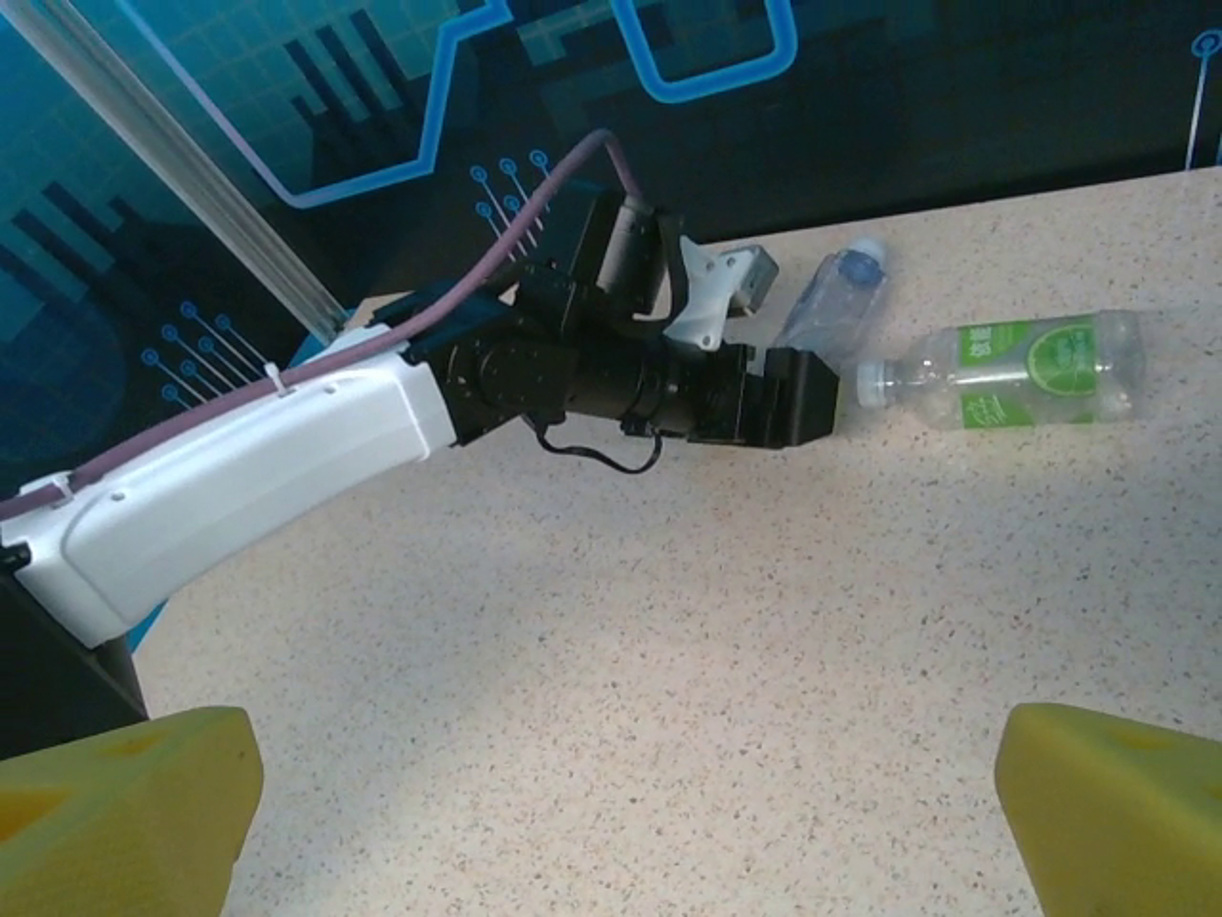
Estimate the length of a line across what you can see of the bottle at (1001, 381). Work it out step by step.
Real span ≈ 6.4 cm
Edges: (997, 324), (1005, 427)
Apparent span = √((1005 - 997)² + (427 - 324)²) = 103 px
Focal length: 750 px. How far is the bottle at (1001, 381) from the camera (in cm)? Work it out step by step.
Distance = focal length · real span / apparent span = 750 · 6.4 / 103 = 46.6 cm
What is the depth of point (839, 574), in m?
0.469
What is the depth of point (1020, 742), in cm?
8.9
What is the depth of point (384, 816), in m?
0.497
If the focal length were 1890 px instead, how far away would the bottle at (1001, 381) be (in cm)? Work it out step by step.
Distance = focal length · real span / apparent span = 1890 · 6.4 / 103 = 117.4 cm
